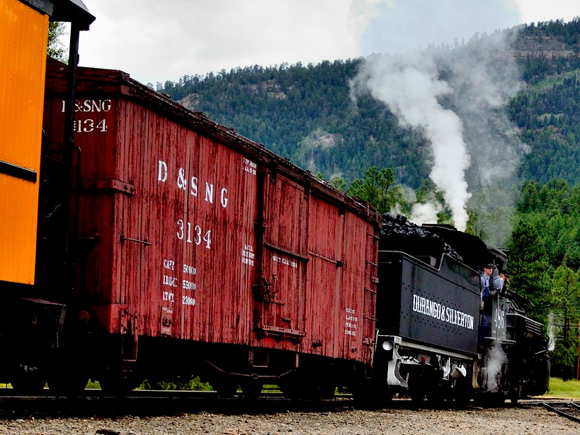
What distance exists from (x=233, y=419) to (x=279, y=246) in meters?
2.87

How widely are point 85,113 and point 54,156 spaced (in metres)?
0.55

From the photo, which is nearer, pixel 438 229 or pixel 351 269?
pixel 351 269

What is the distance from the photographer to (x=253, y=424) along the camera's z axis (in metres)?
10.2

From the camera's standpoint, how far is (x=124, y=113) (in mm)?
9187

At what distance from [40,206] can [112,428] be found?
85.0 inches

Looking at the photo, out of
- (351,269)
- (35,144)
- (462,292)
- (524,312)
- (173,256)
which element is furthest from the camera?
(524,312)

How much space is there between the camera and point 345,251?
15.3 meters

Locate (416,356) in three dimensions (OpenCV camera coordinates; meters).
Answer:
(2.43, 2.67, 17.81)

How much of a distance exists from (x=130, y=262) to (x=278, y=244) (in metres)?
3.70

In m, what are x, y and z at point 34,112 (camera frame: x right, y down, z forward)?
(-2.26, -0.93, 8.03)

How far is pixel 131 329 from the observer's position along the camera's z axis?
908 centimetres

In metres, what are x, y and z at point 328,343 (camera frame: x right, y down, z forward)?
(0.59, 1.96, 14.38)

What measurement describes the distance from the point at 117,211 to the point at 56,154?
3.22ft

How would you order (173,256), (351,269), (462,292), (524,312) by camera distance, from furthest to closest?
(524,312)
(462,292)
(351,269)
(173,256)

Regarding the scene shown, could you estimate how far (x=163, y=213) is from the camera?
9872mm

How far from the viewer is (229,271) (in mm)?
11280

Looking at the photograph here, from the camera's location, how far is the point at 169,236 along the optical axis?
9956 mm

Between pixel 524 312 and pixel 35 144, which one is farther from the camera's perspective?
pixel 524 312

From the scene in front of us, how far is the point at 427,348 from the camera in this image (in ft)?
59.5

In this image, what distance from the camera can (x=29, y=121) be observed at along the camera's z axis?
795 centimetres

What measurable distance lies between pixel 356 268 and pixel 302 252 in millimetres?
2575

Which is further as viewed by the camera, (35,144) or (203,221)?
(203,221)
